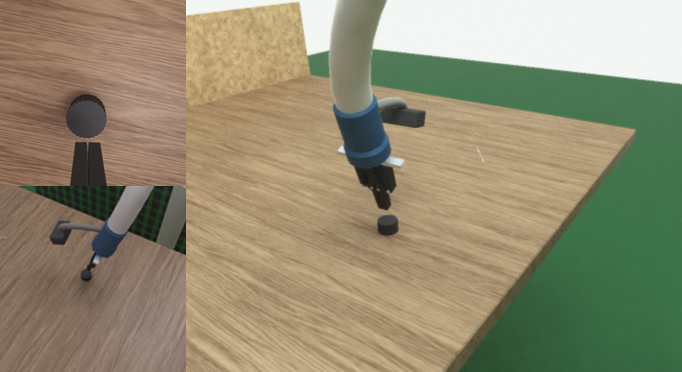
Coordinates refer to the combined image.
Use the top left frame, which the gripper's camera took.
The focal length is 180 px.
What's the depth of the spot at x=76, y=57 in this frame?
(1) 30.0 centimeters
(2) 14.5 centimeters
2
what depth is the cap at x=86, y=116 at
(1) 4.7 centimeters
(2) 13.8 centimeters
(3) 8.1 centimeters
2
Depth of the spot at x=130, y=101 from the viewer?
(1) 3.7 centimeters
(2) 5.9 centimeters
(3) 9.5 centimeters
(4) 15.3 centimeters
4
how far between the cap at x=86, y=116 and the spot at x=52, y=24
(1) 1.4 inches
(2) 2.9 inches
2
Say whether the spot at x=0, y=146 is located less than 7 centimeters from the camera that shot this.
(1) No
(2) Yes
1
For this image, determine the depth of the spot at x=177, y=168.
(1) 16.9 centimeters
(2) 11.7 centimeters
1
